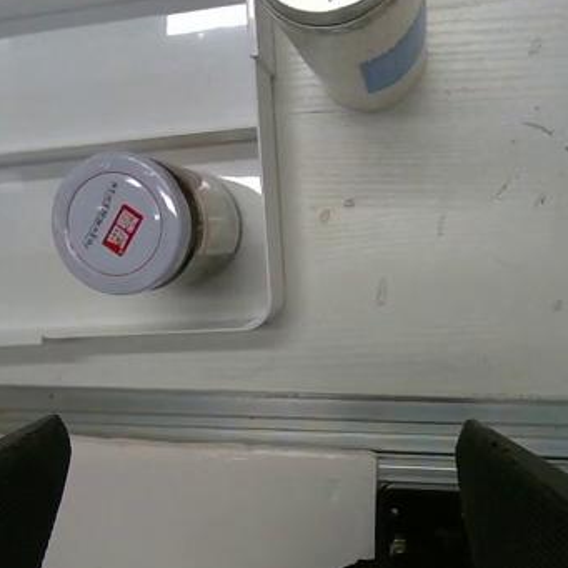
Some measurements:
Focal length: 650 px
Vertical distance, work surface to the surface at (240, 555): 0.000 m
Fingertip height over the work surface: 0.224 m
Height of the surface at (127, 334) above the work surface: 0.018 m
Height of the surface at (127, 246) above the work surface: 0.099 m
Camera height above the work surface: 0.365 m
